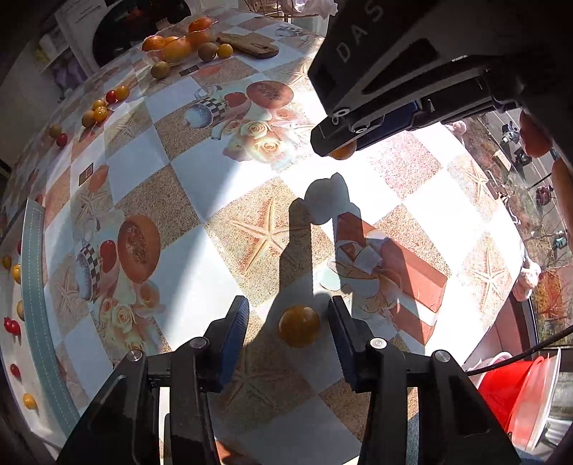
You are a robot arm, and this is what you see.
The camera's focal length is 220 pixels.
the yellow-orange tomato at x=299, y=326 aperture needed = 2.3 centimetres
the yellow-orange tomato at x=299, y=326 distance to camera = 11.3 centimetres
